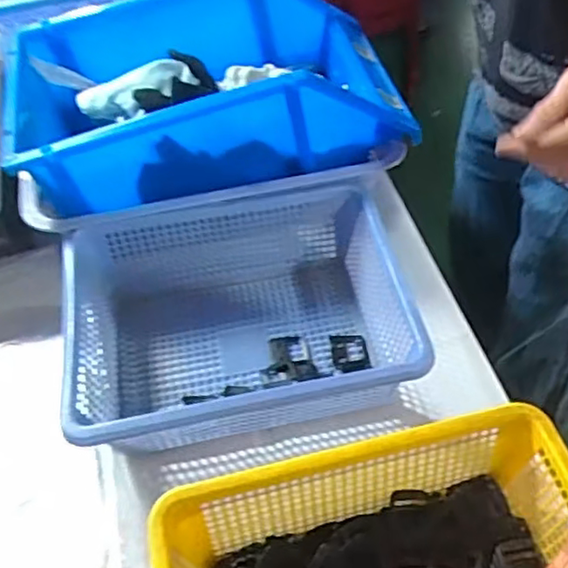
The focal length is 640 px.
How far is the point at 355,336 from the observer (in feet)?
1.89

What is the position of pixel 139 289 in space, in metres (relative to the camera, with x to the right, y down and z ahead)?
(-0.136, 0.005, 0.609)

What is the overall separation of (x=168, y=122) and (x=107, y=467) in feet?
0.91

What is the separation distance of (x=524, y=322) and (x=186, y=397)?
558 millimetres

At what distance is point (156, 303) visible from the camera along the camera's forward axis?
607 millimetres

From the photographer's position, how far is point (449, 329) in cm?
57.7

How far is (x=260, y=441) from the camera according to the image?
1.702ft

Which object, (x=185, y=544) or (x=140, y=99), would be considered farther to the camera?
(x=140, y=99)

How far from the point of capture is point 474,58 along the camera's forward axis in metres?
2.10

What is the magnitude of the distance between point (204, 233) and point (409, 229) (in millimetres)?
221

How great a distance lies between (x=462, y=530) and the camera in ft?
1.43

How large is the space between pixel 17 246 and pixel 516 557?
46.3cm

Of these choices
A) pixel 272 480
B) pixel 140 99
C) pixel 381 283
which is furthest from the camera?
pixel 140 99

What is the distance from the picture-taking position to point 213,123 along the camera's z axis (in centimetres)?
54.1

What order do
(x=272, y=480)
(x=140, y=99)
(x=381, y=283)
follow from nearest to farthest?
(x=272, y=480), (x=381, y=283), (x=140, y=99)

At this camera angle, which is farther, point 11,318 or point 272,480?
point 11,318

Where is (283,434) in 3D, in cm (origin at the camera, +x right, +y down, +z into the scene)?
(-0.1, 12.2, 52.0)

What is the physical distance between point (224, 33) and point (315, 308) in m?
0.31

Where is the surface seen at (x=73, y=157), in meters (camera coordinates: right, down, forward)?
(-0.172, -0.104, 0.531)

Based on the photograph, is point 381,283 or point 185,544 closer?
point 185,544

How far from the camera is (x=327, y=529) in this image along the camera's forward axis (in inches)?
17.72

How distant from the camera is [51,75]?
0.66m

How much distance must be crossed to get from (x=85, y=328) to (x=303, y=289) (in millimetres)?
199
